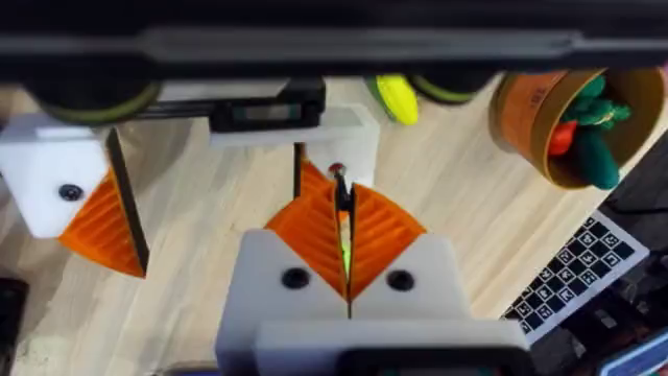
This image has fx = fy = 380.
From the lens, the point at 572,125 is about 0.409 m away.
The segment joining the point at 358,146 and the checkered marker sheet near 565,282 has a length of 1.586 m.
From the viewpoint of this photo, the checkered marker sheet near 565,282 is 1.478 m away.
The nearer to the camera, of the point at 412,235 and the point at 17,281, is the point at 412,235.
